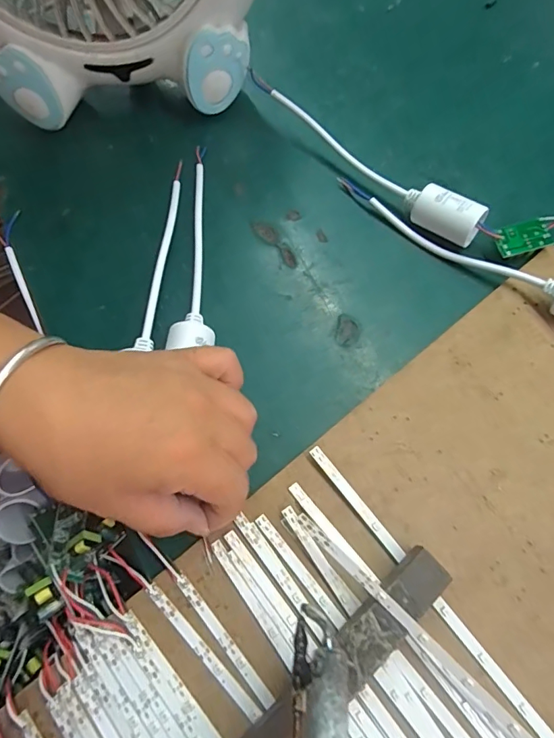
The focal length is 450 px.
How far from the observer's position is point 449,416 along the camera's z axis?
267 mm

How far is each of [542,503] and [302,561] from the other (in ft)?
0.440

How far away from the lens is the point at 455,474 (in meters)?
0.255

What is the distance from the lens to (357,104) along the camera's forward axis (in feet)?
1.189

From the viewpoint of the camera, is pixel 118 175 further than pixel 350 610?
Yes

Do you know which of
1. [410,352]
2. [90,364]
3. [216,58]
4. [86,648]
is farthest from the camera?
[216,58]

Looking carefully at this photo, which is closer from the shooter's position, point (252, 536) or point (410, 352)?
point (252, 536)

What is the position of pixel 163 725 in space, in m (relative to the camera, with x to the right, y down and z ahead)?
(-0.053, 0.166, 0.216)

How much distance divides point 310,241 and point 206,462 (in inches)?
7.25

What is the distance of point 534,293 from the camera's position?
0.958ft

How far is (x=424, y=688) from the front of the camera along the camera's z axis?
22.0 cm

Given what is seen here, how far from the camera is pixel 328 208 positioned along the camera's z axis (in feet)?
1.073

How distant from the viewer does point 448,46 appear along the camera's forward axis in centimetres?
38.4

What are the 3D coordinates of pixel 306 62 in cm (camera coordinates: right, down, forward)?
(2.5, -26.2, 37.8)

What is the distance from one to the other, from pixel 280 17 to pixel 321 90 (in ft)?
0.349

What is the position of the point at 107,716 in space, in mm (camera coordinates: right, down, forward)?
(-80, 163, 218)

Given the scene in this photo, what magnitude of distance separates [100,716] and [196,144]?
36.5cm

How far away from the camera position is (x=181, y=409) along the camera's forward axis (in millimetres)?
200

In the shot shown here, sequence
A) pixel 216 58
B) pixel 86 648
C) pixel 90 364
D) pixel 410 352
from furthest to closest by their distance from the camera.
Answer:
pixel 216 58
pixel 410 352
pixel 86 648
pixel 90 364

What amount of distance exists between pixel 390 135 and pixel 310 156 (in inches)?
2.62

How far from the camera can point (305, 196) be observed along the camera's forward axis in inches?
12.99

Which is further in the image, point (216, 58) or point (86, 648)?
point (216, 58)

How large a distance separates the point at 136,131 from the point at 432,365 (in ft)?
0.970
